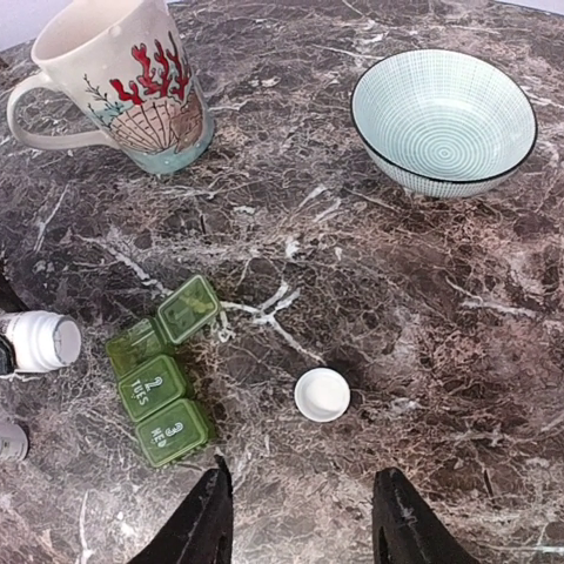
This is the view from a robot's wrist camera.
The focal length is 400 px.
> Suppose the image were accidentally flipped horizontally. Would the white round cap at (323, 393) then show up to the right or left of the bottle at (46, 340)?
Left.
> If the frame were rotated by two half-turns, where would the white round cap at (323, 393) sit relative to the bottle at (46, 340), left or right?
Right.
